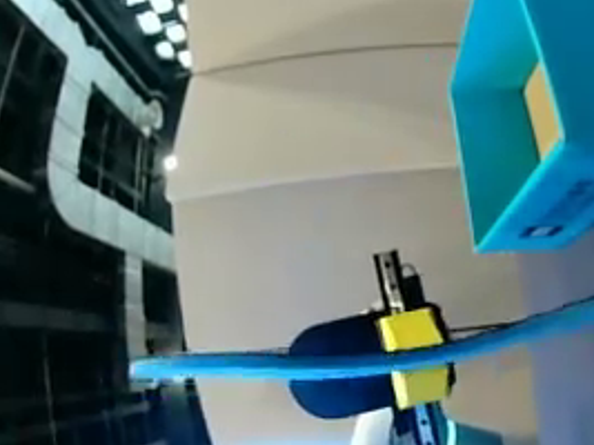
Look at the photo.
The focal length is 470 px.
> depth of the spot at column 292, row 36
7.4 feet
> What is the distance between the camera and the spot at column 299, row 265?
6.2 feet
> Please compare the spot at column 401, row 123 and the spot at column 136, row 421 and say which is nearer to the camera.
the spot at column 401, row 123
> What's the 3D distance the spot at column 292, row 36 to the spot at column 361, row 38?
1.1 feet
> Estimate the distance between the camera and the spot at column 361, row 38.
7.3 feet
